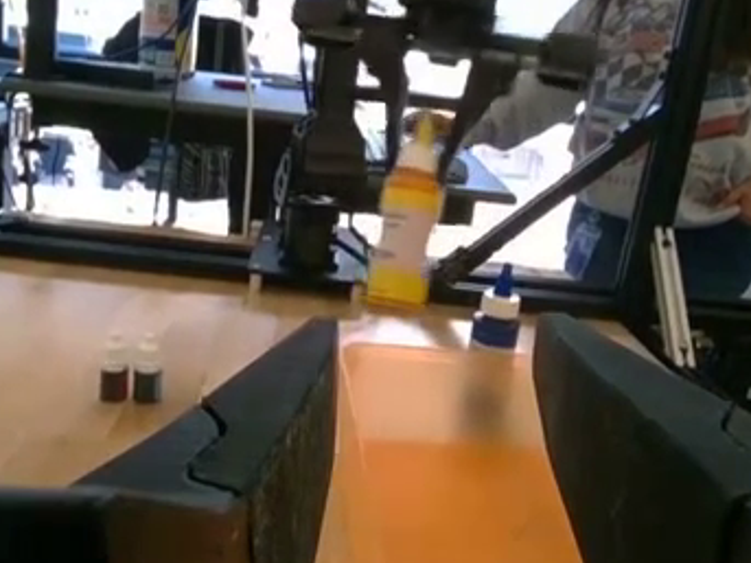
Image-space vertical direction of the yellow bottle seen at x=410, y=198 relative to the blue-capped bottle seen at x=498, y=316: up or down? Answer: up
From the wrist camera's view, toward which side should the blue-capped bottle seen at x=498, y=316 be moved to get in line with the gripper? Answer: left
